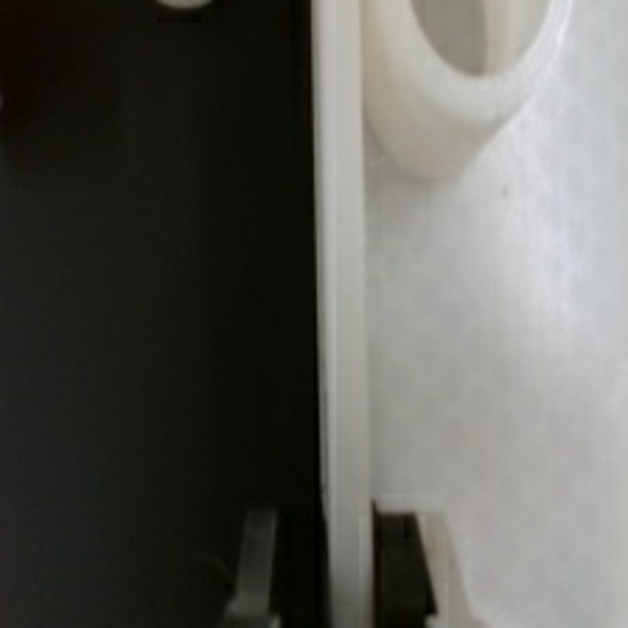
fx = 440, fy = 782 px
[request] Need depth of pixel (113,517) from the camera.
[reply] around 11 centimeters
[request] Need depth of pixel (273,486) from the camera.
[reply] around 11 centimeters
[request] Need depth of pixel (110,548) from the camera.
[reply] around 11 centimeters
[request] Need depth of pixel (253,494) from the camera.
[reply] around 11 centimeters
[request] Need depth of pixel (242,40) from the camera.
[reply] around 11 centimeters
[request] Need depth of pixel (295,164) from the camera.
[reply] around 11 centimeters
